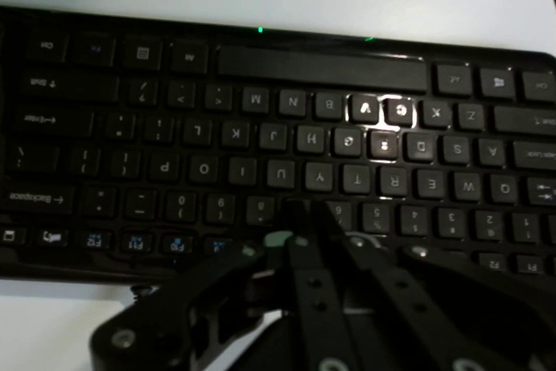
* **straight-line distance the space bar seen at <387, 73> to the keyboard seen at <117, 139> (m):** 0.14
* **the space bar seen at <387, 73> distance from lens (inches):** 8
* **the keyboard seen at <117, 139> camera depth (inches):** 7
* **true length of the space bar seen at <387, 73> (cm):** 11
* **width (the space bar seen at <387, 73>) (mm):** 16
